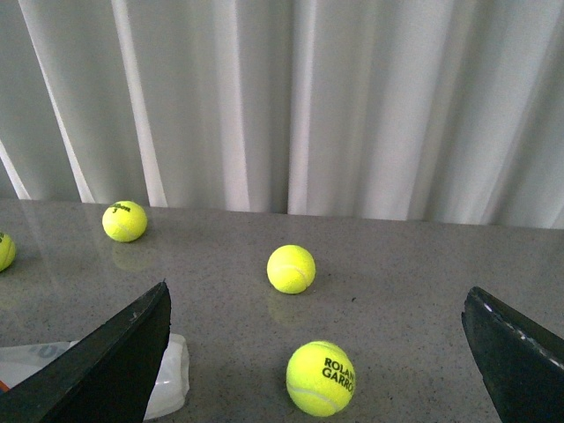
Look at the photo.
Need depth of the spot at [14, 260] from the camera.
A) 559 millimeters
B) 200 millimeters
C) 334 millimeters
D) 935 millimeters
A) 559 millimeters

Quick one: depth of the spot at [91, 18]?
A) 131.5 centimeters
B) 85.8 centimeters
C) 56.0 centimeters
C) 56.0 centimeters

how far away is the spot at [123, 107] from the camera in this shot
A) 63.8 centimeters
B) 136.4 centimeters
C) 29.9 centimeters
A) 63.8 centimeters

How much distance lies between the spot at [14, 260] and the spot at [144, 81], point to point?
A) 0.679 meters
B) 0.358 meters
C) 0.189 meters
B) 0.358 meters

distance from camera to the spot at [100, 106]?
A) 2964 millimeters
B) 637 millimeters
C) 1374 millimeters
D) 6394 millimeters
B) 637 millimeters

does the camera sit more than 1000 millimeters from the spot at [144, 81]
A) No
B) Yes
A) No

